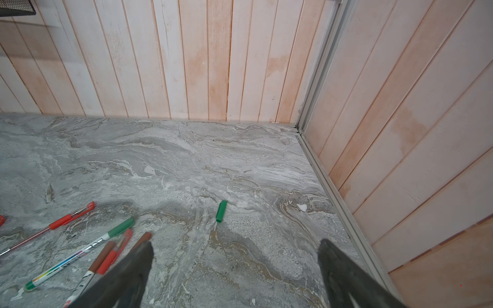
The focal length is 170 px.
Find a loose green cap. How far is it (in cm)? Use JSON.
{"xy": [221, 211], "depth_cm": 34.4}
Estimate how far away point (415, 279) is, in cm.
27.5
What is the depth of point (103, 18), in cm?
45.9
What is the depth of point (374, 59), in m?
0.362
